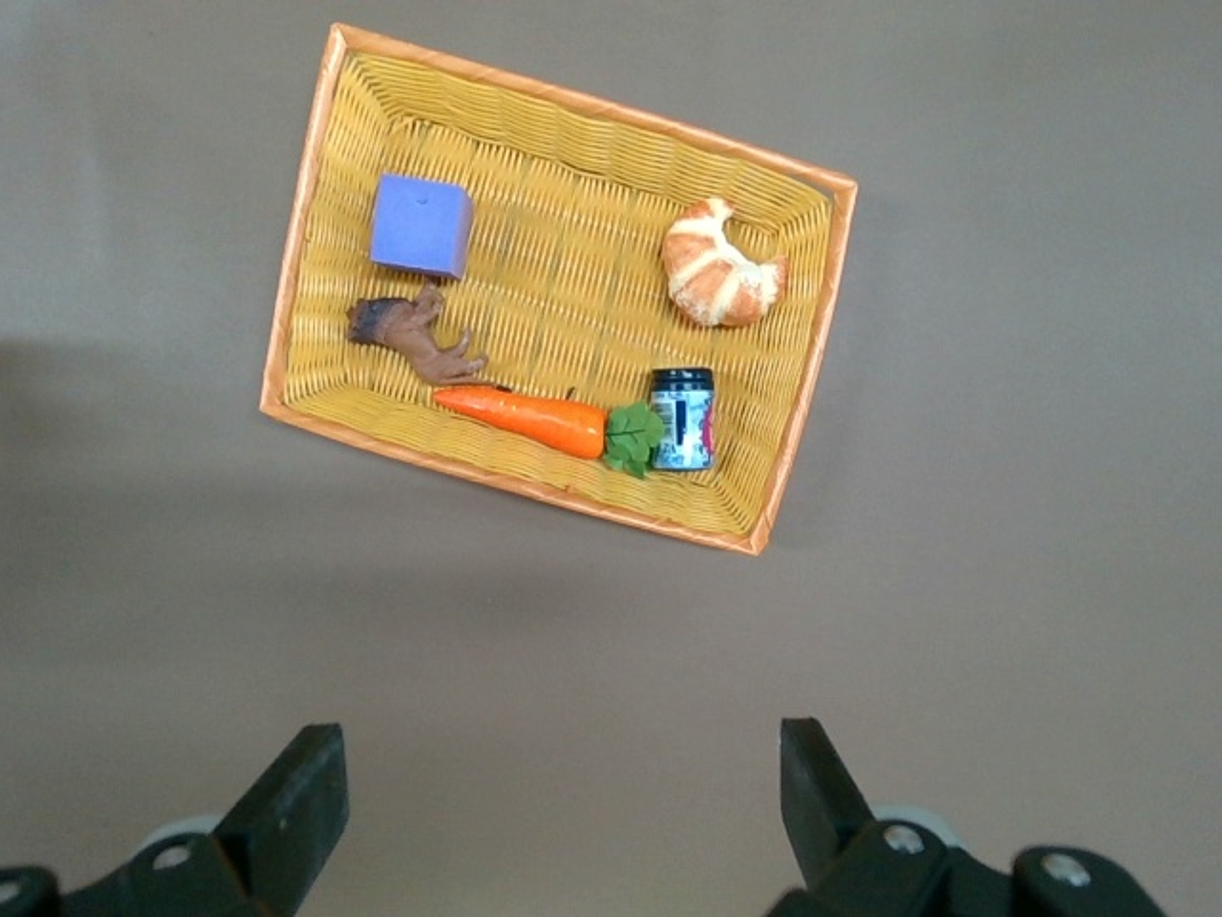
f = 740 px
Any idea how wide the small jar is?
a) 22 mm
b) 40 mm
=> b
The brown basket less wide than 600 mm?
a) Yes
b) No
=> a
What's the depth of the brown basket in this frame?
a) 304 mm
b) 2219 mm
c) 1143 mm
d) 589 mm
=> d
